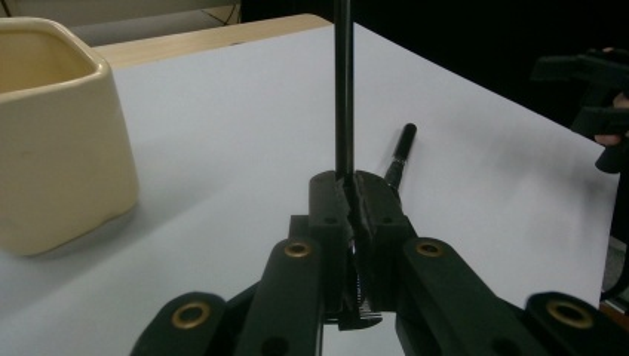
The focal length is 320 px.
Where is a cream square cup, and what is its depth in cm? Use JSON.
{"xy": [51, 140], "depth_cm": 15.8}
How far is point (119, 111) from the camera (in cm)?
18.4
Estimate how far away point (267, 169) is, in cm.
29.4
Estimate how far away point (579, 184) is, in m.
0.39
